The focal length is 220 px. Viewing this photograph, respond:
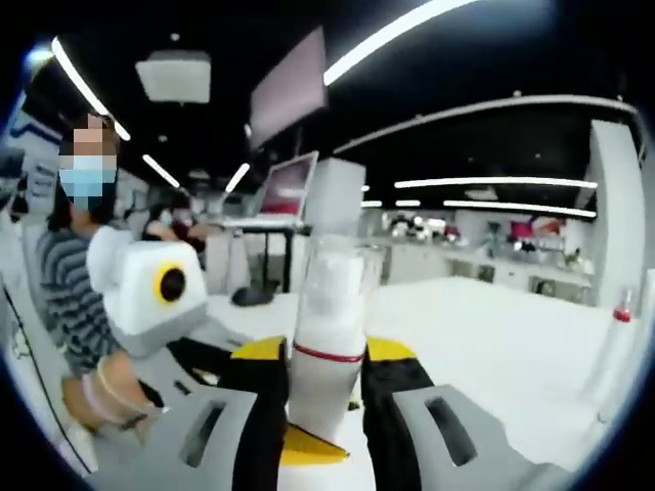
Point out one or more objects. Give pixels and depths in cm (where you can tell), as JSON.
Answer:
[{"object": "bottle", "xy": [333, 306], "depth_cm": 8.2}, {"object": "striped shirt", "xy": [68, 297]}]

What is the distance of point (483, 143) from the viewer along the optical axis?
8.643 feet

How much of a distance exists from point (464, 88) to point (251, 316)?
295.7cm

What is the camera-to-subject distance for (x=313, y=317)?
0.275 feet

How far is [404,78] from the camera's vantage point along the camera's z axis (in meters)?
1.95

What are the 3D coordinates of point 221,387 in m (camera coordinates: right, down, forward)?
(-0.035, 0.048, 0.055)

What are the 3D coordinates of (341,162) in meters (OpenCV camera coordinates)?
(0.361, -1.884, 4.742)

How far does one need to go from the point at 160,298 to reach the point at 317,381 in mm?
98

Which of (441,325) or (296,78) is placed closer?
(441,325)

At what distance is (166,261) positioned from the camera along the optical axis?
0.10m

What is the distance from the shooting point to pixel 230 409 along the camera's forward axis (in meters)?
0.05

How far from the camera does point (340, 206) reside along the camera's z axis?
15.531 ft

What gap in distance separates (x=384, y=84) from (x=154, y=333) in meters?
3.12

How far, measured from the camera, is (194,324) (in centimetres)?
12.7

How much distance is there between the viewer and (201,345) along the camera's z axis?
0.12 metres

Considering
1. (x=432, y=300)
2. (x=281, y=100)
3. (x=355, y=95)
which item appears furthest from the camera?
(x=355, y=95)

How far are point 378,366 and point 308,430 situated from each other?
0.06 metres

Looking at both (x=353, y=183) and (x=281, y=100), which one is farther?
(x=353, y=183)
